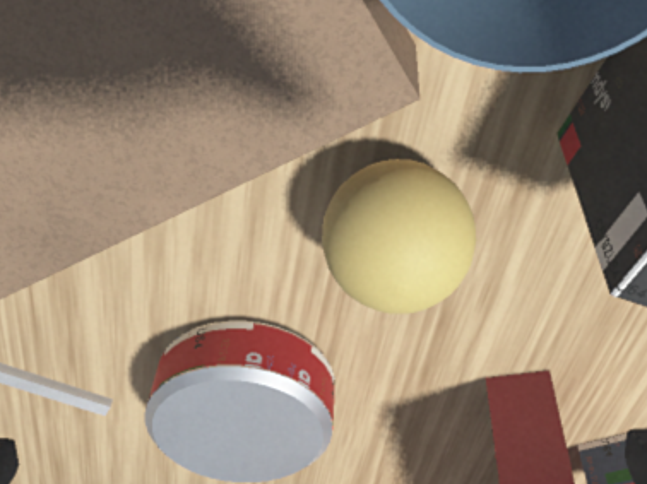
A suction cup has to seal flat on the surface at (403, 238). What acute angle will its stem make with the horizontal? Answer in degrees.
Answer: ~52°
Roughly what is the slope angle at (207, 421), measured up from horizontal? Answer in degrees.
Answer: ~0°
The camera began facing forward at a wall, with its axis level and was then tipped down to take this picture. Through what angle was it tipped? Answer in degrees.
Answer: ~50°
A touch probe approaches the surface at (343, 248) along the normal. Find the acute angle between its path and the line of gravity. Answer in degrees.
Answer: ~52°
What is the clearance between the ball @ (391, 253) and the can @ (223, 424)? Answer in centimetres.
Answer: ~6 centimeters
